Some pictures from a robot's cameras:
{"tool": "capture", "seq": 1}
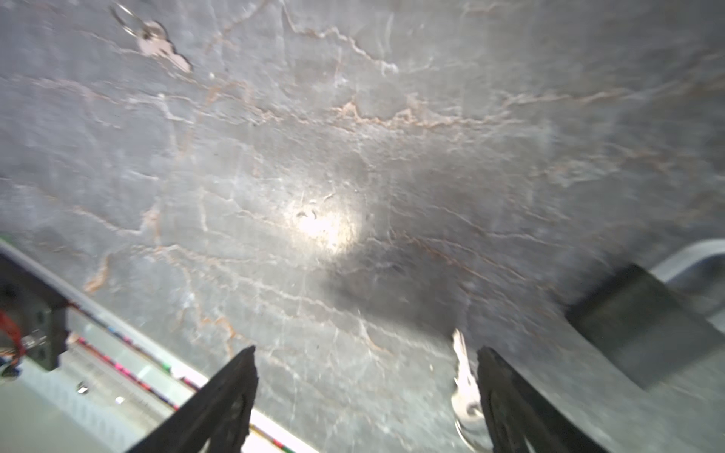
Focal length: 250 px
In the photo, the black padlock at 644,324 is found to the right of the gripper.
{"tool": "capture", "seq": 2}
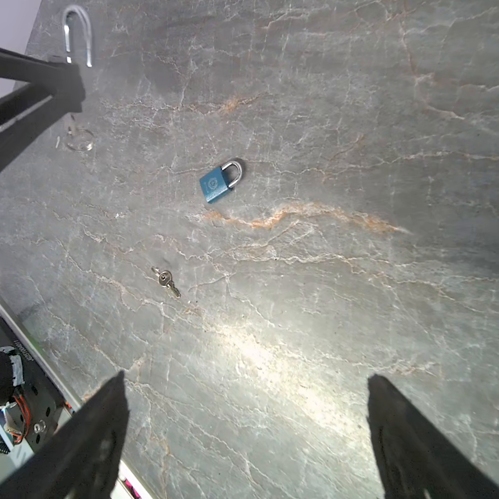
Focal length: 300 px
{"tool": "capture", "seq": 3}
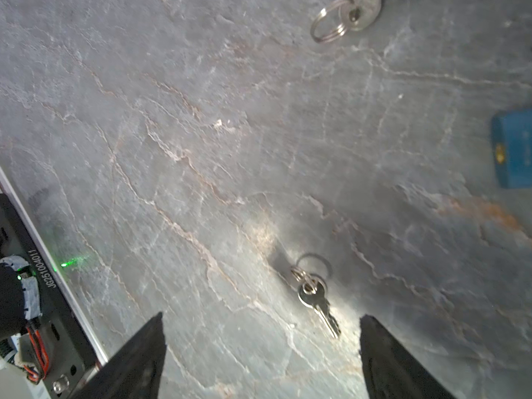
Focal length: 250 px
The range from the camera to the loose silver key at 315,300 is 12.5 centimeters.
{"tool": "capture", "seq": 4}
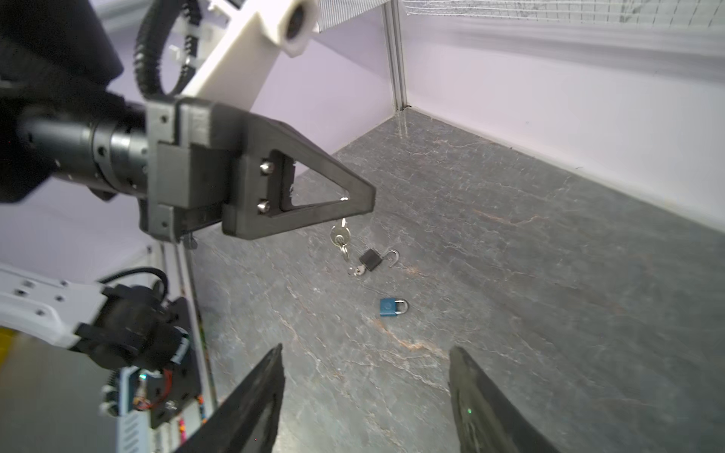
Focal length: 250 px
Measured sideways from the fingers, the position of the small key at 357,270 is 1.2 centimeters to the left.
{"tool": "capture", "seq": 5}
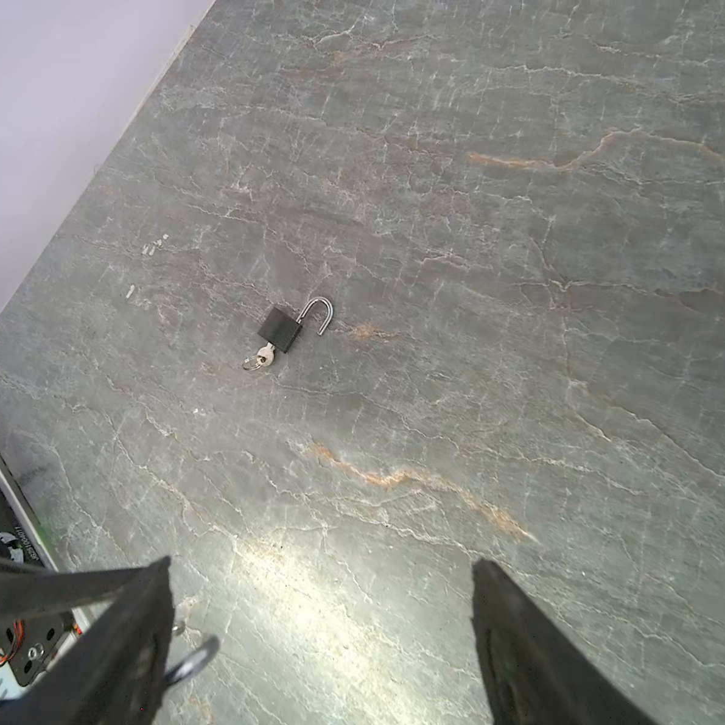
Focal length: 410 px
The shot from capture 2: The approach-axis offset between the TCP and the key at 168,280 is 18.1 centimeters.
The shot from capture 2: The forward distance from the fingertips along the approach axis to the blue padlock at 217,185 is 19.6 centimeters.
